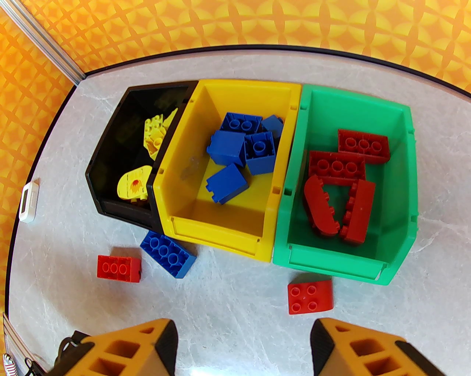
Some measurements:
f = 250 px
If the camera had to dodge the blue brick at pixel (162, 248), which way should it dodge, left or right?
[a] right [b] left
a
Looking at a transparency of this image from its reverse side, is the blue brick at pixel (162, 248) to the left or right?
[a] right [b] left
a
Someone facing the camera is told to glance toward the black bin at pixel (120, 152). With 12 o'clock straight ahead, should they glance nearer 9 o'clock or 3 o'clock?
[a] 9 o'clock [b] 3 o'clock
b
